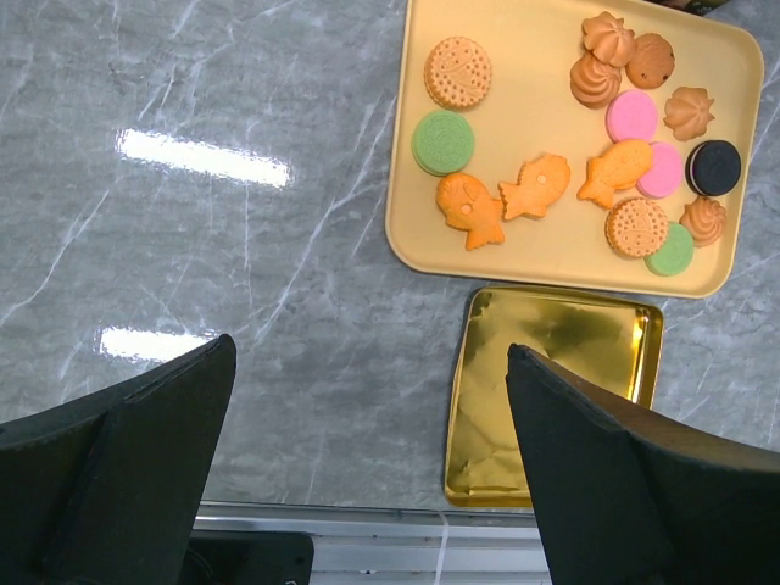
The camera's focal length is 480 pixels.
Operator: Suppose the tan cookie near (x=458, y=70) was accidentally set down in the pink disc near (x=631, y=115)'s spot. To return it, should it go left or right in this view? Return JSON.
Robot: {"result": "left"}
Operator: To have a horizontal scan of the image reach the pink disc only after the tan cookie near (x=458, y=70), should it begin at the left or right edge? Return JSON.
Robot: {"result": "left"}
